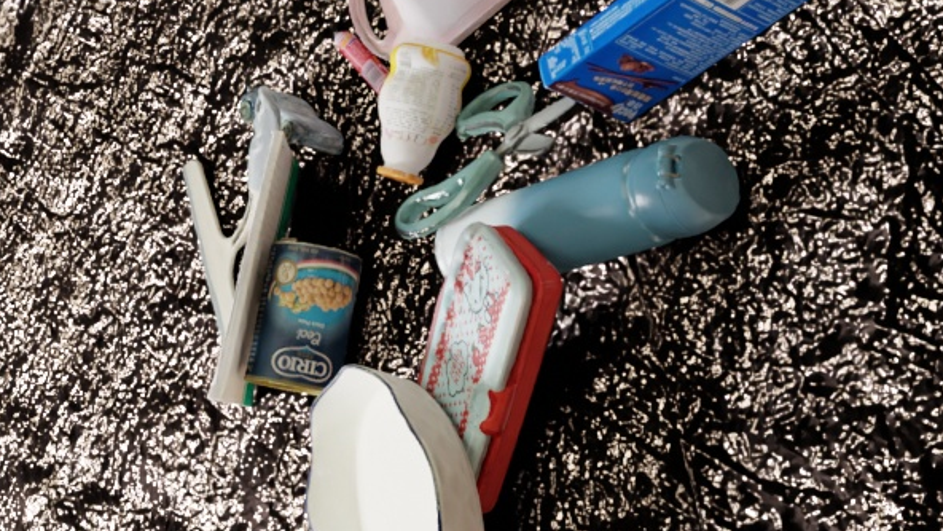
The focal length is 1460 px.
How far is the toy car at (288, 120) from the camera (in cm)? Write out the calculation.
Opposite edges: (241, 112), (341, 134)
True size across the line of sight ≈ 8.8 cm
Size in the image = √((341 − 241)² + (134 − 112)²) = 102 px
Distance = focal length × true size / size in the image = 1460 × 8.8 / 102 = 126.0 cm
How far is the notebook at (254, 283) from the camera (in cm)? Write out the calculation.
Opposite edges: (281, 130), (226, 406)
True size across the line of sight ≈ 22.6 cm
Size in the image = √((281 − 226)² + (406 − 130)²) = 281 px
Distance = focal length × true size / size in the image = 1460 × 22.6 / 281 = 117.4 cm
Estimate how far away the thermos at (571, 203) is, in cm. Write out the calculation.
Opposite edges: (436, 262), (736, 172)
True size across the line of sight ≈ 20.4 cm
Size in the image = √((736 − 436)² + (262 − 172)²) = 313 px
Distance = focal length × true size / size in the image = 1460 × 20.4 / 313 = 95.2 cm
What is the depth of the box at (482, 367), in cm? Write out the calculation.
Opposite edges: (555, 267), (481, 507)
True size across the line of sight ≈ 16.4 cm
Size in the image = √((555 − 481)² + (507 − 267)²) = 251 px
Distance = focal length × true size / size in the image = 1460 × 16.4 / 251 = 95.4 cm
